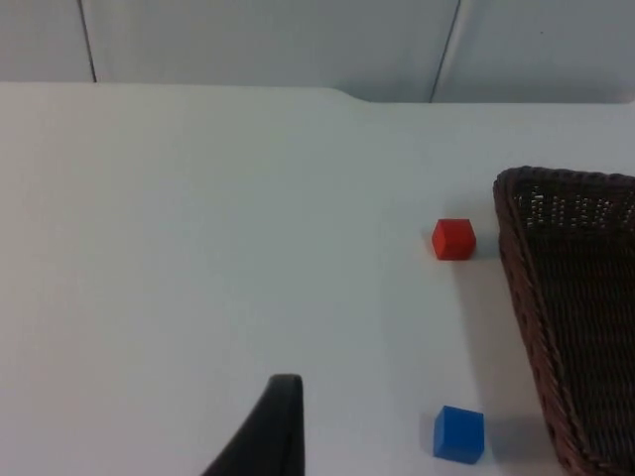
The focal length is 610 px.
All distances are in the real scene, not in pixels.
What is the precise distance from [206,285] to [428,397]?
0.20 meters

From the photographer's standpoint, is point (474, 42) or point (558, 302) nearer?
point (558, 302)

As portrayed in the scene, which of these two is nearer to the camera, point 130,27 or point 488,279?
point 488,279

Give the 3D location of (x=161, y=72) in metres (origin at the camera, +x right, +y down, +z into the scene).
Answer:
(-0.177, -0.195, 0.679)

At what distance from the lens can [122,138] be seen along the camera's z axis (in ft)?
2.04

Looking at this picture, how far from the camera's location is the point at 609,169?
2.227ft

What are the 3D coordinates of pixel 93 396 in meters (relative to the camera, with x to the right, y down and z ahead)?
(-0.163, 0.105, 0.439)

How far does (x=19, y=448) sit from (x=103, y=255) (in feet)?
0.56

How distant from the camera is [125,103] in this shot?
66.1 cm

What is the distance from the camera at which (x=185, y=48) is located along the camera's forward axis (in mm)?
660

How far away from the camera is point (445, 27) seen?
68.5 cm

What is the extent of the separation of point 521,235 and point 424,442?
0.19 metres

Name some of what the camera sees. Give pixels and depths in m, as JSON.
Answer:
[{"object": "red cube", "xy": [454, 239], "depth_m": 0.543}, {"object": "small blue cube", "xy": [458, 433], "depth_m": 0.420}]

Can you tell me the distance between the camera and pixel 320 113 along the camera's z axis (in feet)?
2.26

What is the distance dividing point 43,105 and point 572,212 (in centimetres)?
54.5

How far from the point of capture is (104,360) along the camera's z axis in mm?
458

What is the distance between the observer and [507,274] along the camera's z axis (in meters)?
0.54

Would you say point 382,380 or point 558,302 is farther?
point 558,302
